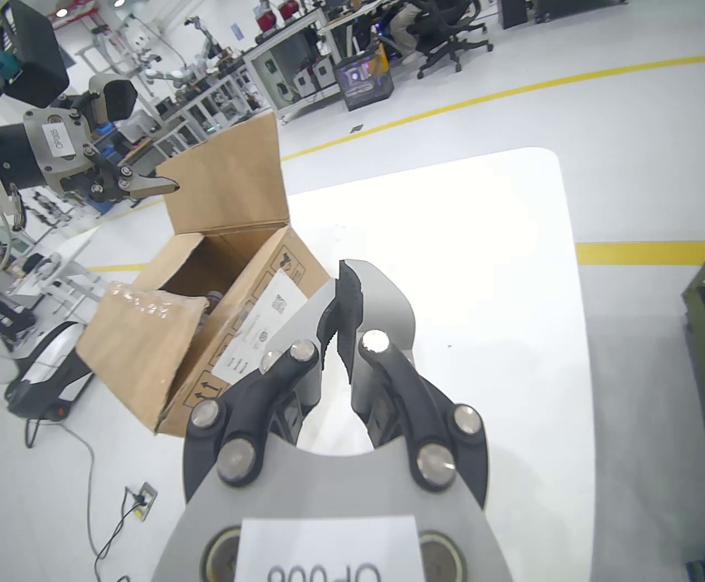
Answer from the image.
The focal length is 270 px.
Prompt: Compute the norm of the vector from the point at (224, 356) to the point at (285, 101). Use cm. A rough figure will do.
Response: 400 cm

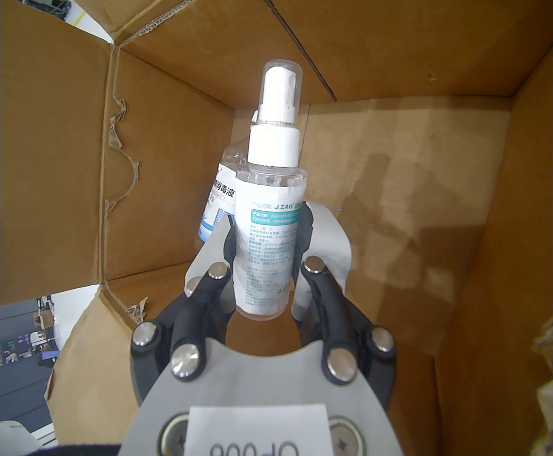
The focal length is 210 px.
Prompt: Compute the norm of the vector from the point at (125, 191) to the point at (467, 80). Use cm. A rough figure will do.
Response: 30 cm

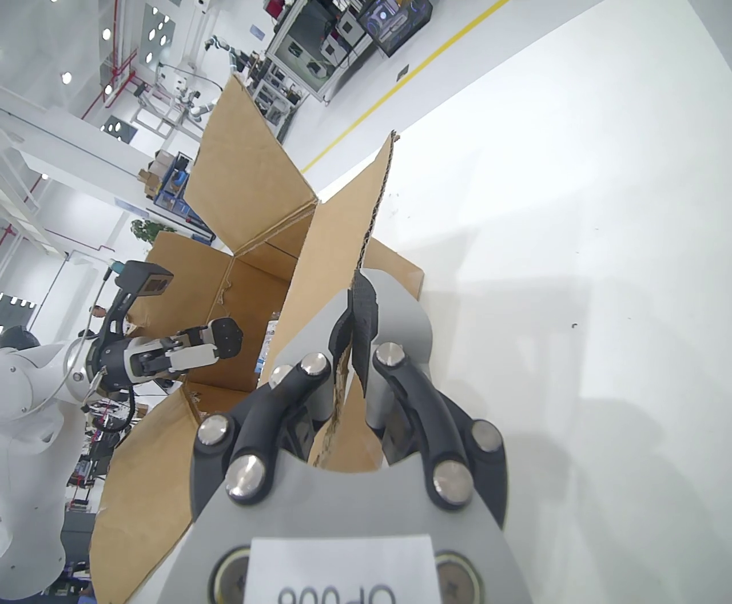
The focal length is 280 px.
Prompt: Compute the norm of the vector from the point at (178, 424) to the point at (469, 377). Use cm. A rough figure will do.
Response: 30 cm

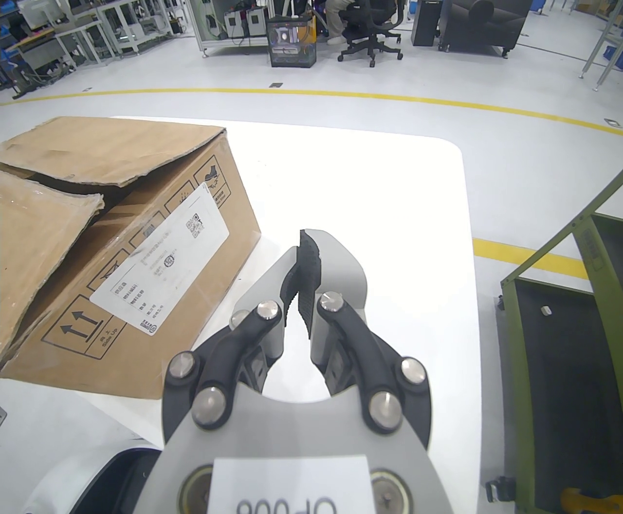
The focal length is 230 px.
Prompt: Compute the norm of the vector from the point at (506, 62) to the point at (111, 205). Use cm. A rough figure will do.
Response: 373 cm

